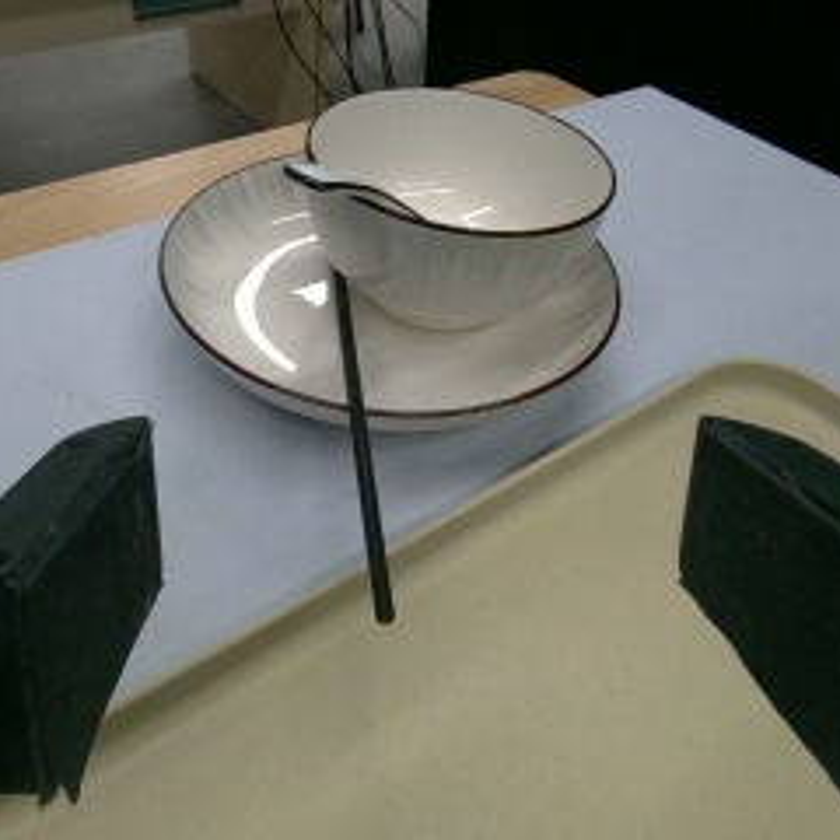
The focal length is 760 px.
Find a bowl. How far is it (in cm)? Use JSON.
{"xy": [505, 180], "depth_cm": 31.9}
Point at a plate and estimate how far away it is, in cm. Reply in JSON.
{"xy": [243, 264], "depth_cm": 32.7}
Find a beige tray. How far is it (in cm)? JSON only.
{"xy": [547, 712], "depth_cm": 20.3}
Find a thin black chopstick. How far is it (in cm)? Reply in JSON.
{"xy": [341, 285], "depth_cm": 28.6}
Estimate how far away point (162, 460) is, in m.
0.262
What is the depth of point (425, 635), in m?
0.217
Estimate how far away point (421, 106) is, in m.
0.316
